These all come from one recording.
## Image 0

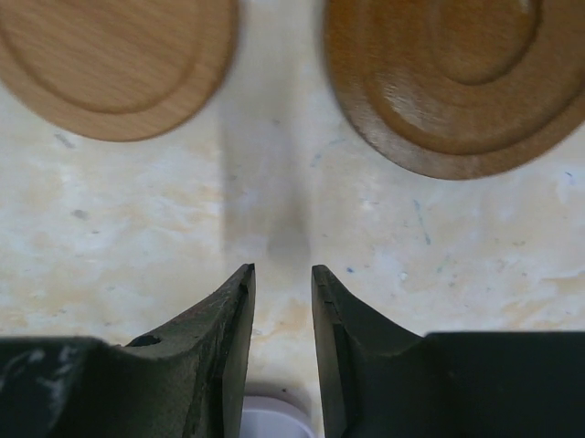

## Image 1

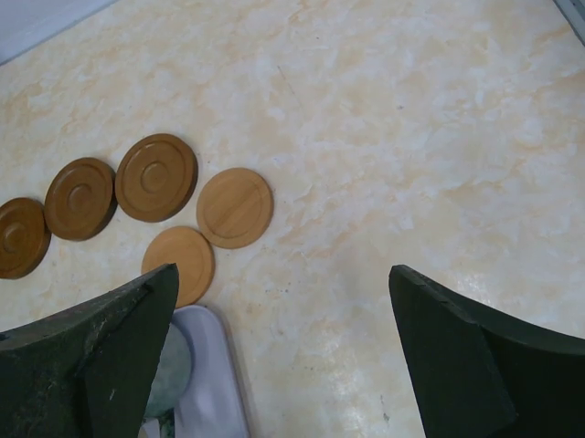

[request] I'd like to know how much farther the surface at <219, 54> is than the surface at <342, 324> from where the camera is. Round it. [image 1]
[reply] approx. 12 cm
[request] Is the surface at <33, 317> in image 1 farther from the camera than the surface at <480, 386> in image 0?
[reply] yes
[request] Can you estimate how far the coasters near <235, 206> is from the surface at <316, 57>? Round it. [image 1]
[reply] approx. 19 cm
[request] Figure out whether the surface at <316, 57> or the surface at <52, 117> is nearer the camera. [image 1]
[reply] the surface at <316, 57>
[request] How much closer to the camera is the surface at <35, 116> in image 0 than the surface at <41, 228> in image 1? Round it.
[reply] 32 cm
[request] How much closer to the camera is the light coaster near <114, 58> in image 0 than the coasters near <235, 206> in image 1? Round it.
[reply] 26 cm
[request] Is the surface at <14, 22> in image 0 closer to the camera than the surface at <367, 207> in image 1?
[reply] yes
